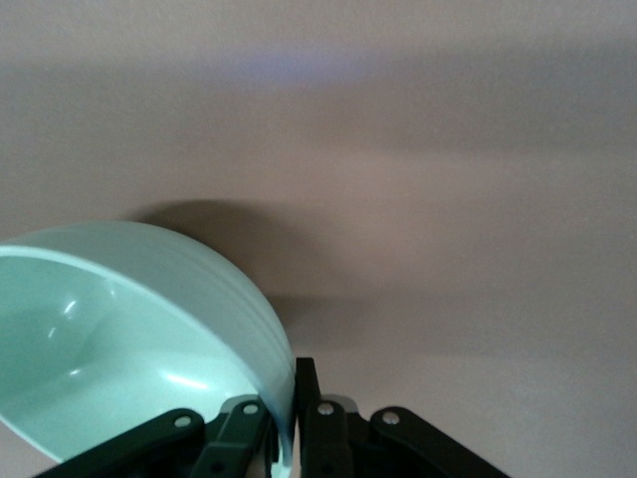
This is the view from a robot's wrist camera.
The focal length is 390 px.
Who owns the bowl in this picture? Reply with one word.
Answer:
Unknown
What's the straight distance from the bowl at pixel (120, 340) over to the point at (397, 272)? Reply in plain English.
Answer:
The straight-line distance between the bowl at pixel (120, 340) and the point at (397, 272) is 0.127 m.
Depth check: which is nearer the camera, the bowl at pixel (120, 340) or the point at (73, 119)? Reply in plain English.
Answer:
Measured from the camera, the closer of the bowl at pixel (120, 340) and the point at (73, 119) is the point at (73, 119).
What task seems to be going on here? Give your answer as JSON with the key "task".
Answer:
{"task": "holding a bowl by its rim with a gripper"}
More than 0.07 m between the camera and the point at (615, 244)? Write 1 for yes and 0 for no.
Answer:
1
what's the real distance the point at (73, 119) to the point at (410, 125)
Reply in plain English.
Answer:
A straight line from the point at (73, 119) to the point at (410, 125) would be 0.128 m long.
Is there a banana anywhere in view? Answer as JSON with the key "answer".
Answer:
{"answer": "no"}
